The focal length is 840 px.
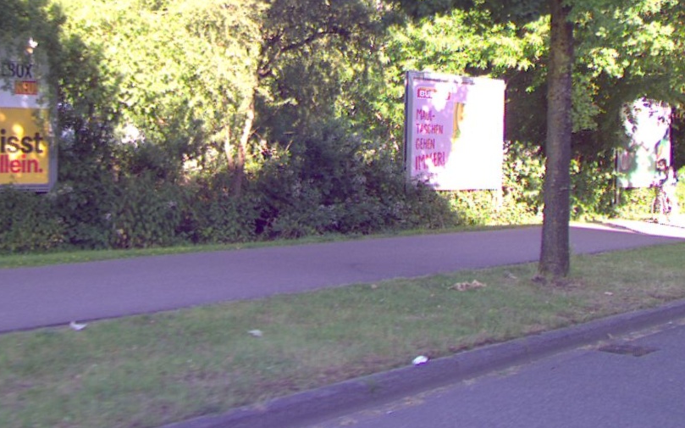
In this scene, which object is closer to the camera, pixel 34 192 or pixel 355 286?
pixel 355 286

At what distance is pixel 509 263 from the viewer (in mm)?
12338

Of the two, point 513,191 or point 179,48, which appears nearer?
point 179,48

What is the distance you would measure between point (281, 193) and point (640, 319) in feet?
33.3

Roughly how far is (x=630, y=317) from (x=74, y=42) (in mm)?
9286

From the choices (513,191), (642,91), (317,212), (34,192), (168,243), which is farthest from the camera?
(642,91)

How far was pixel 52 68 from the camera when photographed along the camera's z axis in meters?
13.3

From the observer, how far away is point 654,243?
16.0 metres

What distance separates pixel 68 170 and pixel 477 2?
7.63 metres

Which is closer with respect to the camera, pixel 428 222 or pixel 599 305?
pixel 599 305

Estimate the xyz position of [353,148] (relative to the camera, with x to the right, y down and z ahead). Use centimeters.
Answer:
(23, -148, 2008)

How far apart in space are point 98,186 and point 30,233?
69.5 inches

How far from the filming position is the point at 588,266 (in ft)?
39.6

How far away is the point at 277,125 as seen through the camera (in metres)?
17.7

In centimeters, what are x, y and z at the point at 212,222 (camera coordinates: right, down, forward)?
(-253, 16, 1606)

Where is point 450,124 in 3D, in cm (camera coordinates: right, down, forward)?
(269, -221, 2197)

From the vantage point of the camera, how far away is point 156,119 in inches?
582

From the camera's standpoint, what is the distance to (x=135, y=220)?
14.5 meters

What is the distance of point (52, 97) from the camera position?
13.6m

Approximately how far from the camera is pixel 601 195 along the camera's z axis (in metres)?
25.6

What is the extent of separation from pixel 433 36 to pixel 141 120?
1187cm

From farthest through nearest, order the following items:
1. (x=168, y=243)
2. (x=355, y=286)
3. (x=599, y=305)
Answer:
(x=168, y=243)
(x=355, y=286)
(x=599, y=305)

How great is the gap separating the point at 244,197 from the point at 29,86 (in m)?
4.88
